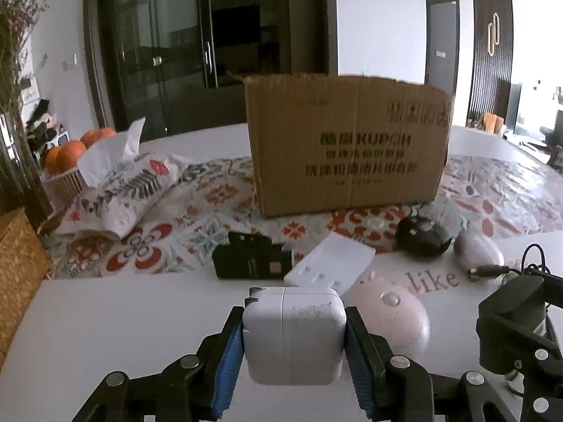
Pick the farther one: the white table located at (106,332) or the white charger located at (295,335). The white table is more distant.
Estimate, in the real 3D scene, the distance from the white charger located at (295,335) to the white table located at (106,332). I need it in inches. 7.6 inches or so.
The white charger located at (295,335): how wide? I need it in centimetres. Around 4.1 centimetres across.
